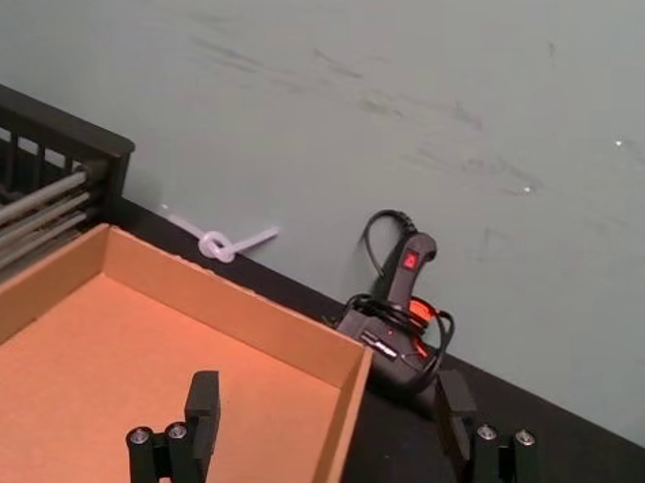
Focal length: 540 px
the spot at column 315, row 163 depth value: 412 millimeters
the spot at column 41, row 378 depth value: 288 millimeters
the spot at column 300, row 203 depth value: 429 millimeters
the spot at column 12, row 146 depth value: 366 millimeters
the spot at column 173, row 302 depth value: 372 millimeters
the spot at column 327, row 227 depth value: 430 millimeters
